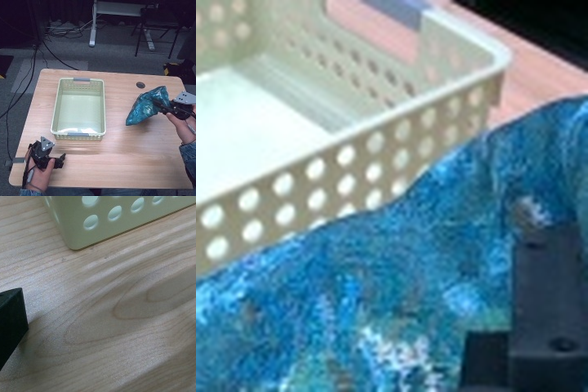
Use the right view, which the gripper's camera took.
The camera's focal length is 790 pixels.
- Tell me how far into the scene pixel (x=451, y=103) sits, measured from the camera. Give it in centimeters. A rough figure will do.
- 35 cm.
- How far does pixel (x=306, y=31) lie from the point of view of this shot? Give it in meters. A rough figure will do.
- 0.49 m.
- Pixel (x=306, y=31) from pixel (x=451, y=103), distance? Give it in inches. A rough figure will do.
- 7 in.
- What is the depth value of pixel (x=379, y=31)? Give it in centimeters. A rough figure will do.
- 46 cm.
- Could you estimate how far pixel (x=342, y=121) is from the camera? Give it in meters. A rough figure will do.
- 0.47 m.
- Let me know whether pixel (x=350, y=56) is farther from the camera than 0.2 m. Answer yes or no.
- Yes.
